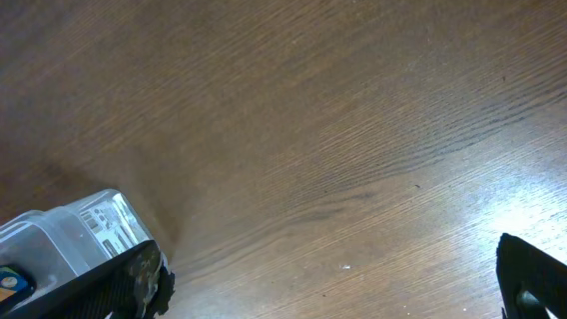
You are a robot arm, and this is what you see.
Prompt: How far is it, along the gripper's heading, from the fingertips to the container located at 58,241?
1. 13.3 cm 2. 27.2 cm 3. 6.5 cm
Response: 1

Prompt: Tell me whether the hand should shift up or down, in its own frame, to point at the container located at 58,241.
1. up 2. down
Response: 2

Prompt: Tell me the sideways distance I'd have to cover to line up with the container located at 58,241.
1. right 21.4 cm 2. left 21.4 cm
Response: 2

